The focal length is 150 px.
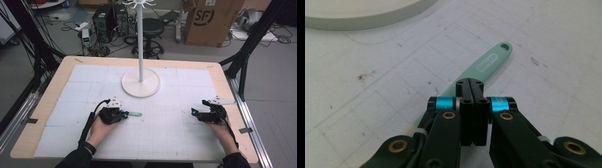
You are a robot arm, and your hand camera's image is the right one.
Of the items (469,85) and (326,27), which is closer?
(469,85)

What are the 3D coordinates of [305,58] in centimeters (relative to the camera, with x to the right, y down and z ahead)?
(-11.8, -2.1, 12.1)

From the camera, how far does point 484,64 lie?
124 millimetres

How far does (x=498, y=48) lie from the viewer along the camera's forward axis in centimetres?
13.3

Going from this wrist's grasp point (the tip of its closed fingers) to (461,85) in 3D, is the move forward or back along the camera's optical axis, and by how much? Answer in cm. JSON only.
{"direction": "back", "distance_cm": 2.4}

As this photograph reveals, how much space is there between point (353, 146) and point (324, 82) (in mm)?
56

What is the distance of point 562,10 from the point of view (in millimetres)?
179

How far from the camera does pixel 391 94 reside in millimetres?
111

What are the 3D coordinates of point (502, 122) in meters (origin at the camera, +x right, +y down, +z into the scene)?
(0.021, 0.016, 0.066)

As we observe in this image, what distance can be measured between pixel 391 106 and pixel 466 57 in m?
0.072

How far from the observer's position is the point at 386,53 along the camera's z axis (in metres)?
0.129

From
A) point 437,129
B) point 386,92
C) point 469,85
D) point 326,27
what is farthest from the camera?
point 326,27

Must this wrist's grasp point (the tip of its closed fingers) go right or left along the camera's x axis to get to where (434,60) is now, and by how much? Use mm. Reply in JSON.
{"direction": "left", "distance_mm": 26}

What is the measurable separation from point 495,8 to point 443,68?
0.334ft

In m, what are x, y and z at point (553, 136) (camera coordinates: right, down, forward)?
(0.069, 0.036, 0.104)

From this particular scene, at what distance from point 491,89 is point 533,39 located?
7.9 centimetres

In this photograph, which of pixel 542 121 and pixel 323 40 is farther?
pixel 323 40

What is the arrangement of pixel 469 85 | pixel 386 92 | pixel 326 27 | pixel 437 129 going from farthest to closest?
pixel 326 27, pixel 386 92, pixel 469 85, pixel 437 129

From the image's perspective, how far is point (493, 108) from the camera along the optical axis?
3.09 inches

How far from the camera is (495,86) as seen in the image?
12.1 centimetres

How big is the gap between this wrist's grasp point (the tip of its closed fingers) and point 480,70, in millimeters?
21

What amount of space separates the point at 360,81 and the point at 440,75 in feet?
0.201

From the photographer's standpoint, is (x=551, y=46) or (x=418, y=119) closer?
(x=418, y=119)

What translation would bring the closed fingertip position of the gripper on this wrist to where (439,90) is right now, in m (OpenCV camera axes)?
(-0.021, -0.003, 0.002)

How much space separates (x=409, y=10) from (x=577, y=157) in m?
0.163

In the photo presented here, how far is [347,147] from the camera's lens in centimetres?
9.2

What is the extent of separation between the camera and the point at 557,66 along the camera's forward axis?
13.5cm
